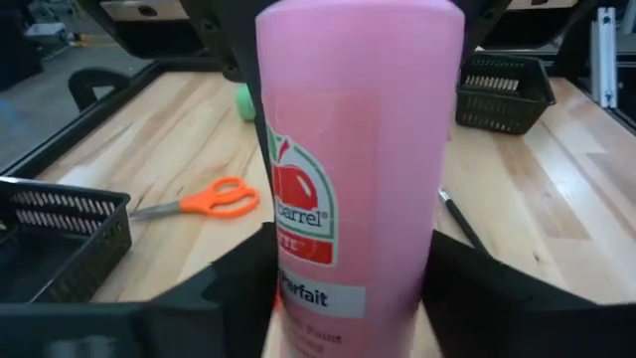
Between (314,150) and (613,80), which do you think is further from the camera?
(613,80)

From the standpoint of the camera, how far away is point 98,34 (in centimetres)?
326.5

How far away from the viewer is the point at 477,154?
37.8cm

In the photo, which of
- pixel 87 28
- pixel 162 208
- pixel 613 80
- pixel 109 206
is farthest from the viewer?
pixel 87 28

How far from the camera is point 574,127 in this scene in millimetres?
418

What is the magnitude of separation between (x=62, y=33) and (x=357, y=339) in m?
4.286

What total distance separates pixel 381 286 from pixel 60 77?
350.5cm

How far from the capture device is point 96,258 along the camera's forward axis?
239 mm

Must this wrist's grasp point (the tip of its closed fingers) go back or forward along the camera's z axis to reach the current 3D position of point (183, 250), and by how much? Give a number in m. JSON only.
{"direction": "forward", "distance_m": 0.174}

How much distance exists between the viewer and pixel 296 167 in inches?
2.69

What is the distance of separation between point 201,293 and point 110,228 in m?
0.234

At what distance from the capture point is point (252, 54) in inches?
3.53

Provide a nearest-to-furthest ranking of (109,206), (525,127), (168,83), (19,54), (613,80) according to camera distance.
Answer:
(109,206) < (525,127) < (613,80) < (168,83) < (19,54)

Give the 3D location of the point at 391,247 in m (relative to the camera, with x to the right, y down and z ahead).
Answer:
(0.016, 0.015, 0.072)

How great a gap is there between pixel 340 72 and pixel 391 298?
54 millimetres

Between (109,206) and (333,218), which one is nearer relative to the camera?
(333,218)

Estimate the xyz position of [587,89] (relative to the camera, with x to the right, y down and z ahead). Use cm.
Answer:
(41.5, -14.4, 49.3)

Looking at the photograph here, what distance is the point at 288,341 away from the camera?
0.300 feet

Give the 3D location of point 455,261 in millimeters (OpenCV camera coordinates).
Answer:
(33, 19, 78)

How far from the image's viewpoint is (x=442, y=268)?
8.3 cm

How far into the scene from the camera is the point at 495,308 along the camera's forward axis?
0.063m

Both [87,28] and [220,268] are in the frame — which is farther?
[87,28]

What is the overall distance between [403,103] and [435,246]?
0.148 feet

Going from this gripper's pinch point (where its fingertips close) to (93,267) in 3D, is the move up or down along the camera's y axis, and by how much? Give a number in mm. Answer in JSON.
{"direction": "down", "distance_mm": 45}

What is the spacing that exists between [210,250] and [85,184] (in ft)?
0.624

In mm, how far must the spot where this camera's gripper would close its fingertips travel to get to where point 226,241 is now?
207

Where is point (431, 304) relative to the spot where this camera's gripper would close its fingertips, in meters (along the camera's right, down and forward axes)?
(0.021, 0.015, -0.020)
